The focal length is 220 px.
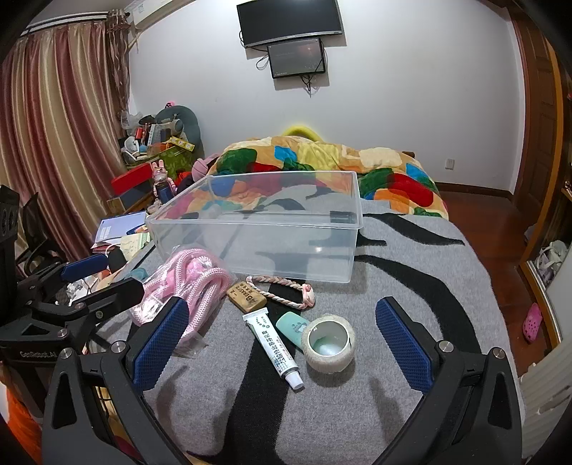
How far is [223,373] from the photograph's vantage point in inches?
6.07

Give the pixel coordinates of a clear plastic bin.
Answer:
[257, 236]

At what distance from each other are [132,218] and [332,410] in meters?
1.053

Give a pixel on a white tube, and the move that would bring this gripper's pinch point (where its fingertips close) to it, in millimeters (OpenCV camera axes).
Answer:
(274, 345), offset (-6, 49, 32)

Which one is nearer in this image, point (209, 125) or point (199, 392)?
point (199, 392)

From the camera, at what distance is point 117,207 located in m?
1.034

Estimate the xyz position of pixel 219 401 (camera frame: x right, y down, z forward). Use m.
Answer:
(-0.047, 0.126, 0.132)

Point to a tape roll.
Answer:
(329, 343)

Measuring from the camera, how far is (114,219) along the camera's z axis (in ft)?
2.711

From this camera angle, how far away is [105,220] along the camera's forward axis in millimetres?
807

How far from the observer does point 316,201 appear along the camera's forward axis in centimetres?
34.8

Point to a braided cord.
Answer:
[282, 295]

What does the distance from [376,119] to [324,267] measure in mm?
1679

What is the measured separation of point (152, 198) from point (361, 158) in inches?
47.00

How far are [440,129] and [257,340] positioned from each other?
6.485 feet

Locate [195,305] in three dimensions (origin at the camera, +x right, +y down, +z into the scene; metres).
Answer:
(-0.082, 0.066, 0.196)

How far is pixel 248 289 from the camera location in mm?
222

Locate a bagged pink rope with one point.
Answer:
(186, 290)

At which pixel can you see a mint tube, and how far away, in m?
[291, 327], 0.175 m

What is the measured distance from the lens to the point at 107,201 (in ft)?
3.376

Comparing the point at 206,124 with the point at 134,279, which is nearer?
the point at 134,279

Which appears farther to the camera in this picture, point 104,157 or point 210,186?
point 104,157

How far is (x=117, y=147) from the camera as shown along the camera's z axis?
58.60 inches
